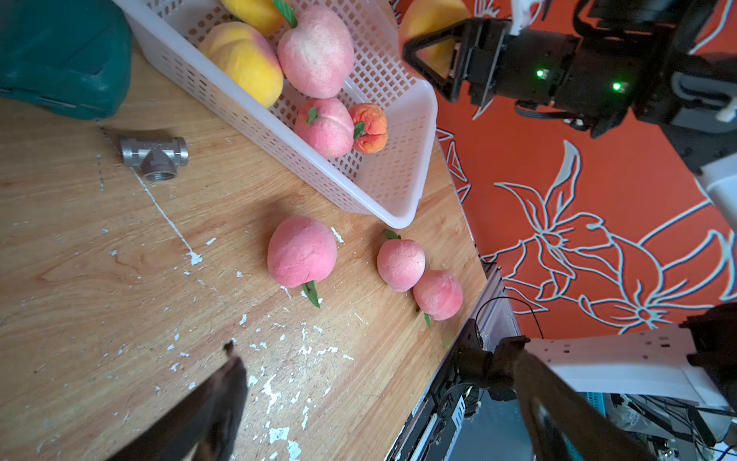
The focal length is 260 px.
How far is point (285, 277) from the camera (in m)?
0.27
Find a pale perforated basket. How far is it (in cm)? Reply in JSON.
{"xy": [377, 183], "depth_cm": 39.4}
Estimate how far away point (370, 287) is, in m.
0.40
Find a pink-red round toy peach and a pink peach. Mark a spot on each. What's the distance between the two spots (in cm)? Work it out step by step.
Pink-red round toy peach: pixel (303, 247), depth ≈ 26.3 cm
Pink peach: pixel (400, 260), depth ≈ 37.4 cm
Gap in the image plane ≈ 11.4 cm
Depth gap = 37.4 − 26.3 = 11.1 cm
Total distance = √(gap in the image plane² + depth gap²) = √(11.4² + 11.1²) = 15.9 cm
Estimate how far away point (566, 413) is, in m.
0.07
